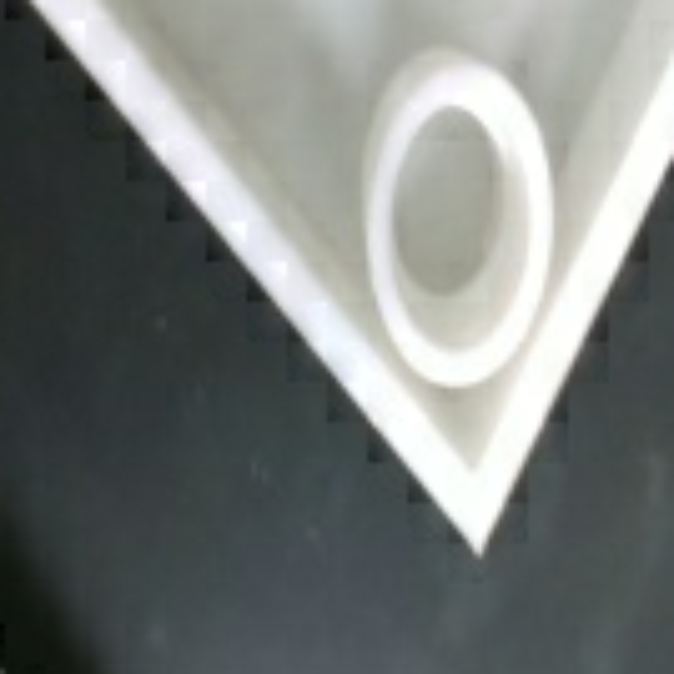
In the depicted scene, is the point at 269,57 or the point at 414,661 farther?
the point at 414,661

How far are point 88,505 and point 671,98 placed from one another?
0.12 metres

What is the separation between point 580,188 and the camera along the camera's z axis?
0.494 ft

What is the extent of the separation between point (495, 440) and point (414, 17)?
5.1 cm

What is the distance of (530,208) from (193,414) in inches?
2.95

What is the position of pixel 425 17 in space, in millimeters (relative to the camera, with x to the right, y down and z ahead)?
(18, -36, 159)

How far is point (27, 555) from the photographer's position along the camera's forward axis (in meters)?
0.17

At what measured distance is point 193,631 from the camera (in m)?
0.18

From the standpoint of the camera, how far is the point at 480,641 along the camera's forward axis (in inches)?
7.09

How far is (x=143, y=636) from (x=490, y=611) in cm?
7.8

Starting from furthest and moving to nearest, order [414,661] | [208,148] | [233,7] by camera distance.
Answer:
[414,661]
[233,7]
[208,148]

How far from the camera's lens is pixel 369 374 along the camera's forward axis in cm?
14.1

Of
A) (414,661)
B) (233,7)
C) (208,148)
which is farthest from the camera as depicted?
(414,661)

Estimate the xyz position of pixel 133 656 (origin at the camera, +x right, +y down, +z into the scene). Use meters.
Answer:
(-0.046, 0.040, 0.177)

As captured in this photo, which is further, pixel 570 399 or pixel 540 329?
pixel 570 399

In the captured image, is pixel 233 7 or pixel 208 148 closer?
pixel 208 148

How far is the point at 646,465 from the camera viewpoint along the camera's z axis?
0.578ft

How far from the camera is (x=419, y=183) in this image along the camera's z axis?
0.534 feet

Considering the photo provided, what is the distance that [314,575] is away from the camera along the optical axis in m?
0.18

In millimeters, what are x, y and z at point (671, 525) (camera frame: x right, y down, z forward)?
(75, 24, 178)

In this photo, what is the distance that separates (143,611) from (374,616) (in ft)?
0.17

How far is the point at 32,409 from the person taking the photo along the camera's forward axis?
16.9cm

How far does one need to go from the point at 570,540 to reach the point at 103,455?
0.340 feet
